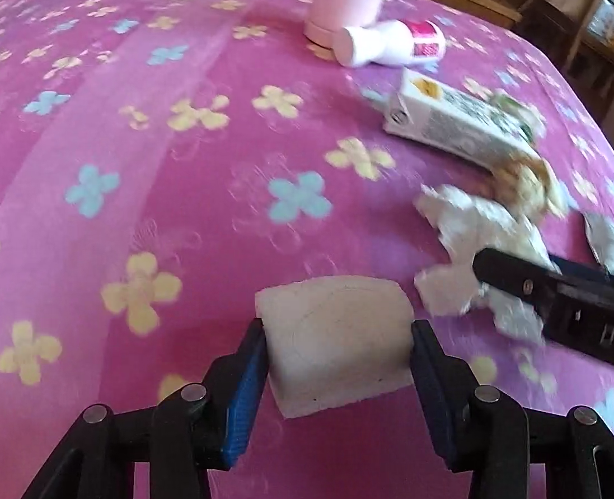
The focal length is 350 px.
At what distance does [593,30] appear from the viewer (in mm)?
796

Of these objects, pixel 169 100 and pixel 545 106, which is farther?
pixel 545 106

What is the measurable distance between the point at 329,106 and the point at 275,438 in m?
0.224

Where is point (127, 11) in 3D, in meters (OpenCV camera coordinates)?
(-0.239, -0.300, 0.320)

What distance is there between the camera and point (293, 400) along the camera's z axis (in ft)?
0.352

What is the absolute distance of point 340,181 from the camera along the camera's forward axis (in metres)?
0.207

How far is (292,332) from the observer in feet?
0.351

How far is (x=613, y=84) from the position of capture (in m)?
0.923

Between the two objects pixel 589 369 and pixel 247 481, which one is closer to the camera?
pixel 247 481

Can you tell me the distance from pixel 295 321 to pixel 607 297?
4.43 inches

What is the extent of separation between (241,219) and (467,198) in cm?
12.7

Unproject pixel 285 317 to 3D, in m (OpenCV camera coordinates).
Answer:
(-0.007, 0.022, 0.111)

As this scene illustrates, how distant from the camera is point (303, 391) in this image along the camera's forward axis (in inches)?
4.12

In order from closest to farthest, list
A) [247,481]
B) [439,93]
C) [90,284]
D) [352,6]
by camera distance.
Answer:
1. [247,481]
2. [90,284]
3. [439,93]
4. [352,6]

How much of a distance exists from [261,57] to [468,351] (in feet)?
0.931

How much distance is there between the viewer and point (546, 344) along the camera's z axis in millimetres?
167

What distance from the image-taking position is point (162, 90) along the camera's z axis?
0.233 meters

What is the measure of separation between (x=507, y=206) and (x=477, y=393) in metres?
0.169

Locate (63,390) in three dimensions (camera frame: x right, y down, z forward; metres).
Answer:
(-0.114, 0.064, 0.120)

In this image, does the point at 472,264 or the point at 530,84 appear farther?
the point at 530,84

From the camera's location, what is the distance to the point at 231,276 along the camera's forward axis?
0.538 feet

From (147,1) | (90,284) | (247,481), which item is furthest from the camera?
(147,1)

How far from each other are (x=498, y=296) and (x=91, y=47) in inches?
16.52
